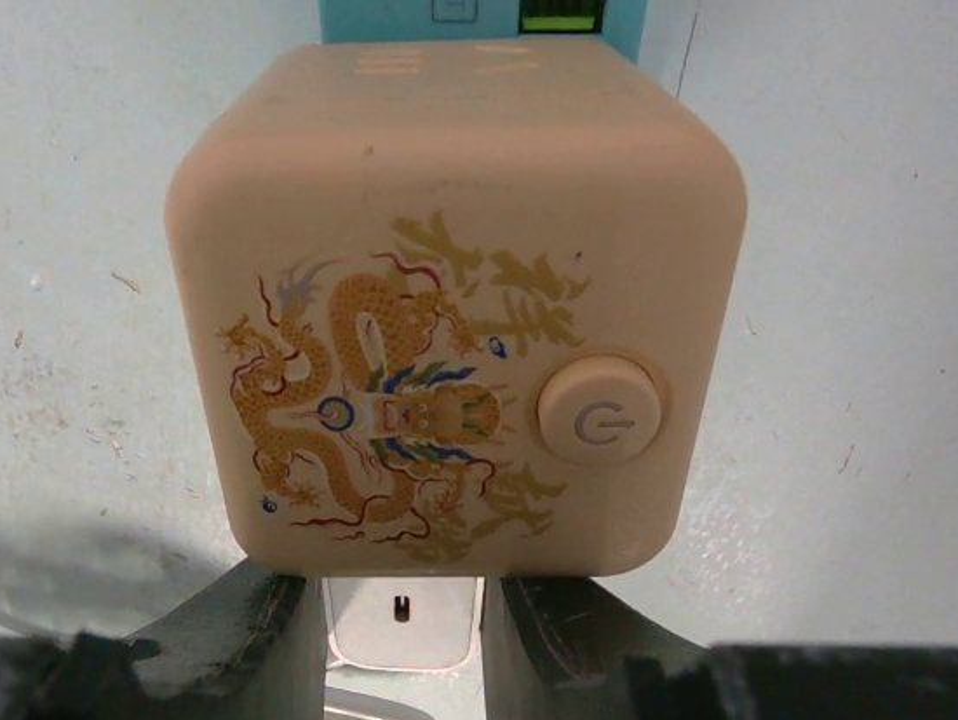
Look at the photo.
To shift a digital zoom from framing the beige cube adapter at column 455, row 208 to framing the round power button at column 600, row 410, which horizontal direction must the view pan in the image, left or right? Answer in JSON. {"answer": "right"}
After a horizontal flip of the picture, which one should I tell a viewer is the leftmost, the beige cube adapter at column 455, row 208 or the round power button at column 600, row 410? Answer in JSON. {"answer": "the round power button"}
